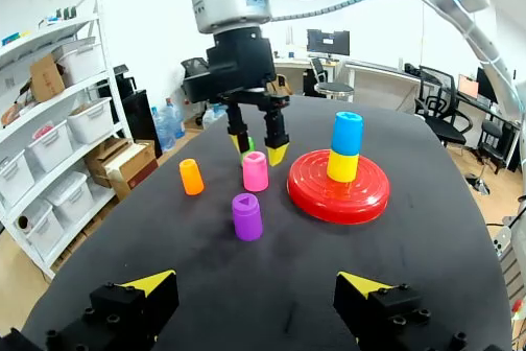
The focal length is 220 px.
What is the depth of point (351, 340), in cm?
17.0
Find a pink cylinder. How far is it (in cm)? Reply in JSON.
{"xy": [254, 171], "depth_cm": 34.0}
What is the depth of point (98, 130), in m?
1.116
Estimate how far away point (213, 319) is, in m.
0.200
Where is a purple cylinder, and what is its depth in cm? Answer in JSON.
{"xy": [247, 217], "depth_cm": 26.1}
